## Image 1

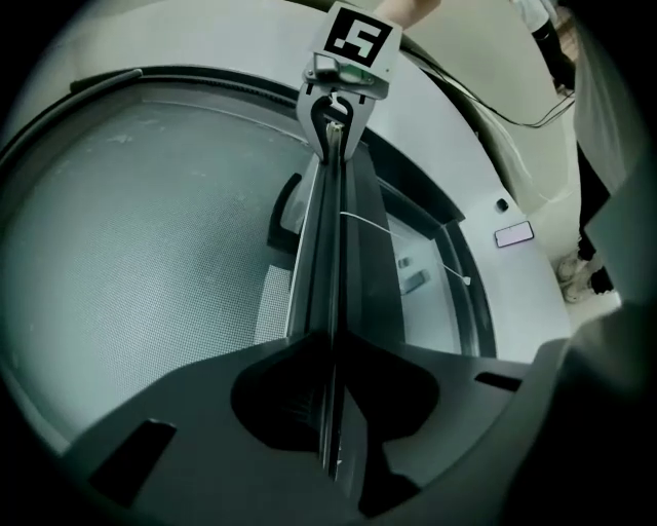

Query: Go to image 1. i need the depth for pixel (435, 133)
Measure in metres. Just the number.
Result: 0.373
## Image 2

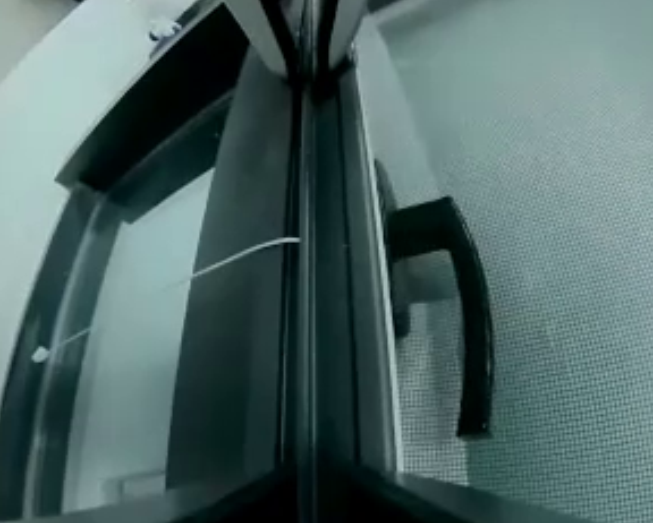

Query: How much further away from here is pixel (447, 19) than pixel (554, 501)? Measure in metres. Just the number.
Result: 0.195
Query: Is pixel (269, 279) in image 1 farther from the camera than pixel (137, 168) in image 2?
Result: no
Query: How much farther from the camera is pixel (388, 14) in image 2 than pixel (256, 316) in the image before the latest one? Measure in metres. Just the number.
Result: 0.221
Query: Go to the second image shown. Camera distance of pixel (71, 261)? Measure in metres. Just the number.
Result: 0.652
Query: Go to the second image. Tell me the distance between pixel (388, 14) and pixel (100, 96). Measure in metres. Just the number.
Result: 0.857
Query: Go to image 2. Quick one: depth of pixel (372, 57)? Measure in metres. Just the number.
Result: 0.338
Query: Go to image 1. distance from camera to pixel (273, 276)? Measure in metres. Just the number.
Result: 0.177
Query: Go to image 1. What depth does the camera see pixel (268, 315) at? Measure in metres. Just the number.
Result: 0.156
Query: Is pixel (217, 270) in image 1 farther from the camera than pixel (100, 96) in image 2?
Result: no
